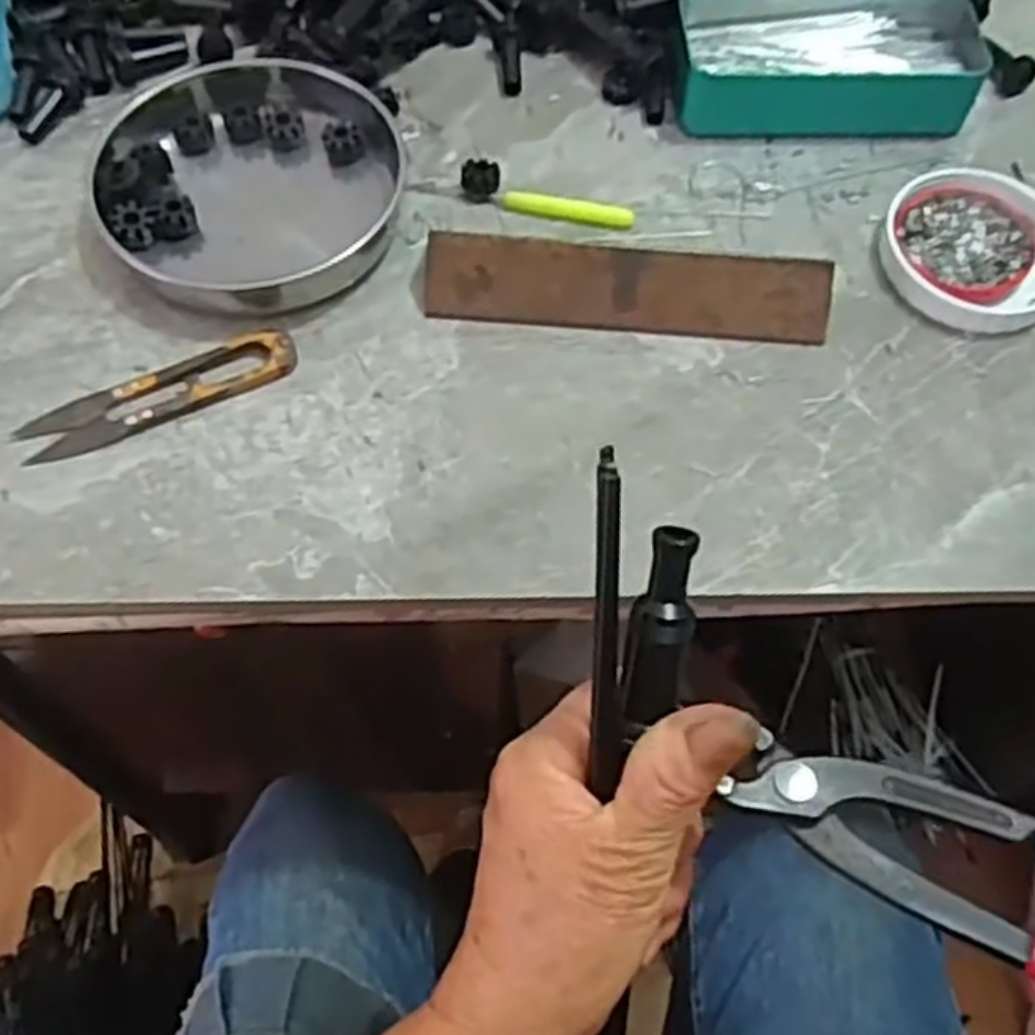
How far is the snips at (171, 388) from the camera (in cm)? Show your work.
Edge pixels: (16, 442), (291, 336)
Real size ≈ 12.4 cm
Size in pixels = √((291 − 16)² + (442 − 336)²) = 295 px
Focal length ≈ 1030 px
Depth = focal length × real size ÷ size in pixels = 1030 × 12.4 ÷ 295 = 43.3 cm
